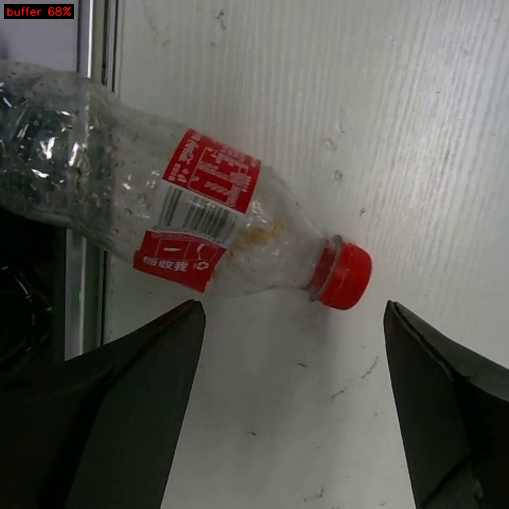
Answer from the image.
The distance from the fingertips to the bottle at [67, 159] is 94 millimetres.
